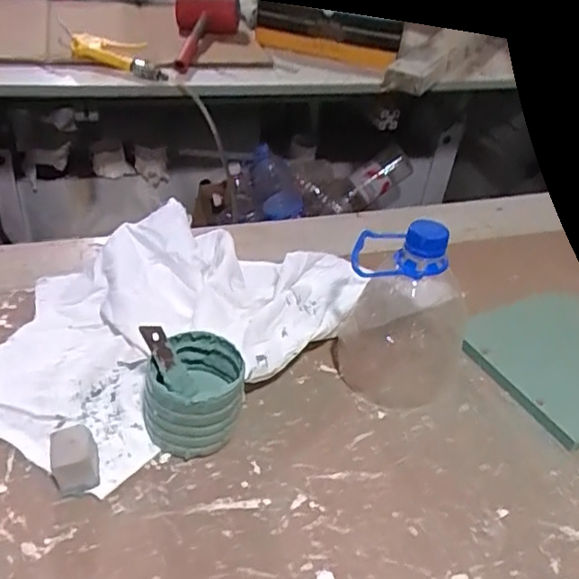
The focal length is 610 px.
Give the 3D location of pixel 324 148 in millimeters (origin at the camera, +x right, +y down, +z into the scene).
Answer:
(96, -391, 1686)

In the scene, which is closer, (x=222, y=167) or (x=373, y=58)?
(x=373, y=58)

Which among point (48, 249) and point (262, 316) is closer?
point (262, 316)

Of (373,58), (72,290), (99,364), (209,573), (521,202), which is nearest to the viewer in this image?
(209,573)

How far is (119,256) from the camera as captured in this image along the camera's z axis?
0.524 m

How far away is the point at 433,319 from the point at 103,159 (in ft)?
3.871

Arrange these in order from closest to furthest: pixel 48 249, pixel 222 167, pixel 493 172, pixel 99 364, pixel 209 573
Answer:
pixel 209 573 → pixel 99 364 → pixel 48 249 → pixel 222 167 → pixel 493 172

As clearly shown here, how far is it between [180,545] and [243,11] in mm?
1204

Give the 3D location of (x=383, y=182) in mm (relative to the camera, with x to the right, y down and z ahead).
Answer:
(238, -272, 1536)

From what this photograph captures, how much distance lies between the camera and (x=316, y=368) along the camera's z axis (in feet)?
1.684

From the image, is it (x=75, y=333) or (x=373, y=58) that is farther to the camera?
(x=373, y=58)

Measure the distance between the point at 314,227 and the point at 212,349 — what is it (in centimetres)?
26.3

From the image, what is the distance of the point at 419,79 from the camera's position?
1163mm

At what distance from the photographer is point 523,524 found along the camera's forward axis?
40.9 centimetres

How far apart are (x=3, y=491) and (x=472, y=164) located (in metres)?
1.711

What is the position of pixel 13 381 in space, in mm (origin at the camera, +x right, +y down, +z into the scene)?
(-209, 70, 459)

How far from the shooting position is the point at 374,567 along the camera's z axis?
377 millimetres

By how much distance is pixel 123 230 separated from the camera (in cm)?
53.3

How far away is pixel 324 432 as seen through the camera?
0.459m

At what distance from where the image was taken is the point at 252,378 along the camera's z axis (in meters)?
0.451

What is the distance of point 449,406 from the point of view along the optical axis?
0.485m

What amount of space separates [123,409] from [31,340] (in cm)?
12.0

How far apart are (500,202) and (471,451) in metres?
0.385
